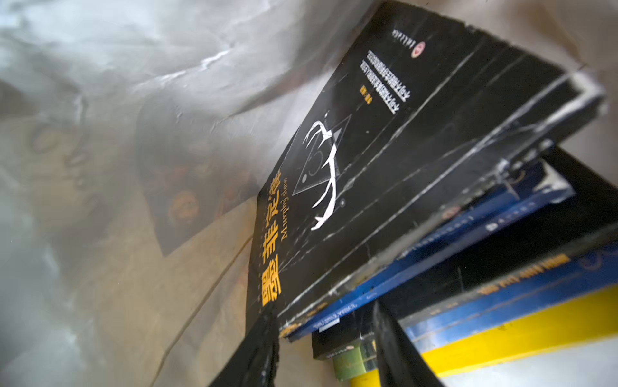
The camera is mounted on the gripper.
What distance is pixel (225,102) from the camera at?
about 13 cm

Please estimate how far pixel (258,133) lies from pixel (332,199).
about 10 cm

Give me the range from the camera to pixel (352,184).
about 10 cm

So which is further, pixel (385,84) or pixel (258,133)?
pixel (258,133)

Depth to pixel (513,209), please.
about 8 cm

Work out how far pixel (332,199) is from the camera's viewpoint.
about 11 cm

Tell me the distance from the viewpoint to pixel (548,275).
about 9 cm

